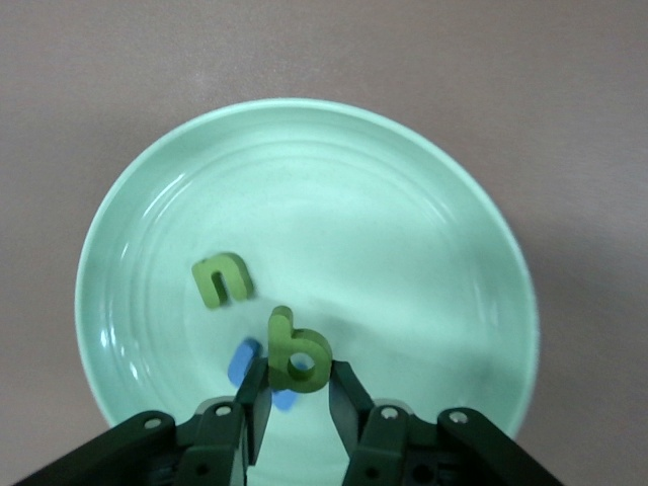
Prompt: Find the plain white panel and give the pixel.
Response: Not in the image.

Prompt: Point to the green plate.
Response: x=425, y=203

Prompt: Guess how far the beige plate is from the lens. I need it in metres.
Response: No beige plate in view.

Prompt: Check if the olive b-shaped letter is closer to camera than the spot at x=300, y=311. (Y/N)
Response: Y.

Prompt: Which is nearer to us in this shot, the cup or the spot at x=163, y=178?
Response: Not in this picture.

